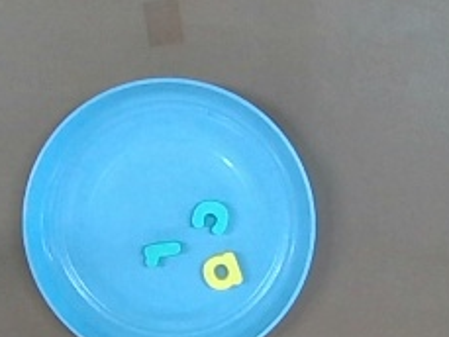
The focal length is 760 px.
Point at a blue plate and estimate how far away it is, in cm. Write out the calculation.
Pixel: (169, 208)
Opposite edges: (24, 224), (314, 224)
Size in the image = 314 - 24 = 290 px
True size ≈ 19.6 cm
Distance from the camera = focal length * true size / size in the image = 760 * 19.6 / 290 = 51.4 cm
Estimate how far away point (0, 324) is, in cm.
55.2
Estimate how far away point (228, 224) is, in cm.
52.5
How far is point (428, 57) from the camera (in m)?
0.505
